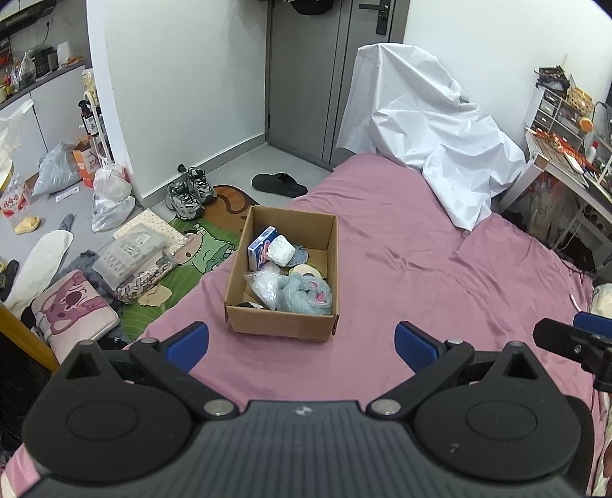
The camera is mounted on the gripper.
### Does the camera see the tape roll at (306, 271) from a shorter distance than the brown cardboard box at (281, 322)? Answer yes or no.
No

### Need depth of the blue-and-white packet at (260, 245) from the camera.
18.8 inches

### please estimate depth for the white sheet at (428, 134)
32.3 inches

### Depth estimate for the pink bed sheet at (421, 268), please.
21.2 inches

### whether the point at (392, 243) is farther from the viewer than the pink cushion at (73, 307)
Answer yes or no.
No

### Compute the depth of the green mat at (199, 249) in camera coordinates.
44.5 inches

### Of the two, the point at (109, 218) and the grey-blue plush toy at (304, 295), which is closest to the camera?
The grey-blue plush toy at (304, 295)

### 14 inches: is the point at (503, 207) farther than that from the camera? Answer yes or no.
Yes

